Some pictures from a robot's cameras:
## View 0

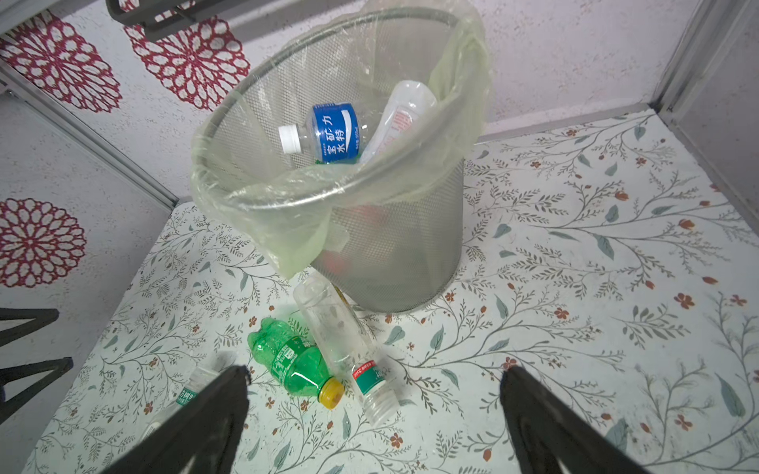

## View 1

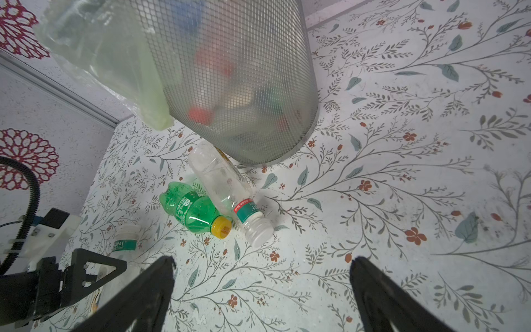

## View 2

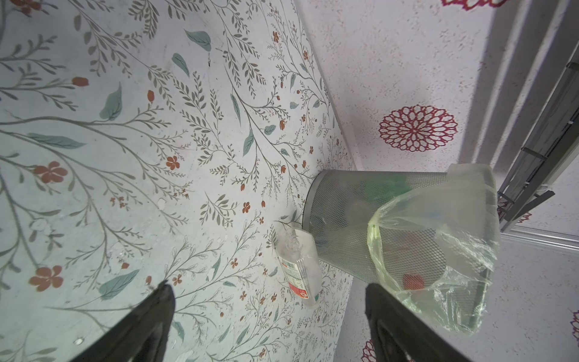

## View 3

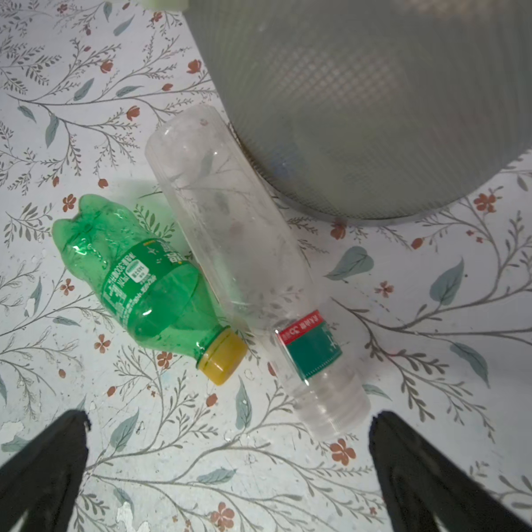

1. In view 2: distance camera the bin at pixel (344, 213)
39.5 centimetres
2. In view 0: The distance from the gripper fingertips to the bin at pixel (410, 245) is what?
17.3 centimetres
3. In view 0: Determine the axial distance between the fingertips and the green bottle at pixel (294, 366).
17.4 centimetres
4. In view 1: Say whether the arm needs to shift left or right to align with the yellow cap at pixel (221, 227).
Left
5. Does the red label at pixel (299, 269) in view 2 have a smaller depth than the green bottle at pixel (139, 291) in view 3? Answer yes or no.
No
